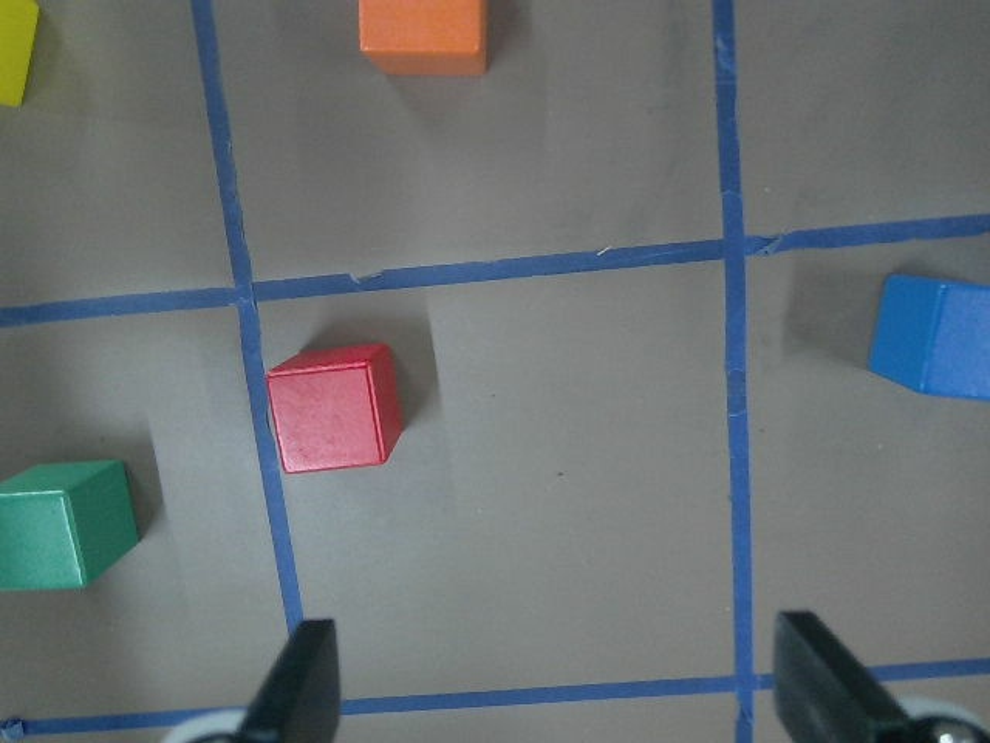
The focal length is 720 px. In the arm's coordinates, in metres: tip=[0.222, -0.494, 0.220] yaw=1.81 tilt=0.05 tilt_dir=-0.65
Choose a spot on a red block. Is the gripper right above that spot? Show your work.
Red block: at (334, 398)
Spot straight below the gripper: (537, 424)
Gap right in the image ~ -0.091 m
Gap up in the image ~ 0.024 m
Image right, in the arm's axes = (cos(yaw), sin(yaw)) = (cos(1.81), sin(1.81)) = (-0.237, 0.972)
Image up, in the arm's axes = (-sin(yaw), cos(yaw)) = (-0.972, -0.237)
Move = gap right * image right + gap up * image up = -0.091 * (-0.237, 0.972) + 0.024 * (-0.972, -0.237) = (-0.002, -0.094) m
Target = tip + move = (0.222, -0.494) + (-0.002, -0.094) = (0.220, -0.588) m
Distance to move = sqrt((-0.002)**2 + (-0.094)**2) = 0.094 m
Lined up (within 0.02 m)? 0.094 >= 0.02, so no
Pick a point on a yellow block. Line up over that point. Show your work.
Yellow block: at (22, 30)
Spot straight below the gripper: (537, 424)
Gap right in the image ~ -0.236 m
Gap up in the image ~ 0.196 m
Image right, in the arm's axes = (cos(yaw), sin(yaw)) = (cos(1.81), sin(1.81)) = (-0.237, 0.972)
Image up, in the arm's axes = (-sin(yaw), cos(yaw)) = (-0.972, -0.237)
Move = gap right * image right + gap up * image up = -0.236 * (-0.237, 0.972) + 0.196 * (-0.972, -0.237) = (-0.135, -0.276) m
Target = tip + move = (0.222, -0.494) + (-0.135, -0.276) = (0.087, -0.770) m
Distance to move = sqrt((-0.135)**2 + (-0.276)**2) = 0.307 m
Lined up before the move (within 0.02 m)? 0.307 >= 0.02, so no
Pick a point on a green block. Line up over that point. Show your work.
Green block: at (67, 514)
Spot straight below the gripper: (537, 424)
Gap right in the image ~ -0.221 m
Gap up in the image ~ -0.029 m
Image right, in the arm's axes = (cos(yaw), sin(yaw)) = (cos(1.81), sin(1.81)) = (-0.237, 0.972)
Image up, in the arm's axes = (-sin(yaw), cos(yaw)) = (-0.972, -0.237)
Move = gap right * image right + gap up * image up = -0.221 * (-0.237, 0.972) + (-0.029) * (-0.972, -0.237) = (0.081, -0.208) m
Target = tip + move = (0.222, -0.494) + (0.081, -0.208) = (0.303, -0.702) m
Distance to move = sqrt(0.081**2 + (-0.208)**2) = 0.223 m
Lined up before the move (within 0.02 m)? 0.223 >= 0.02, so no
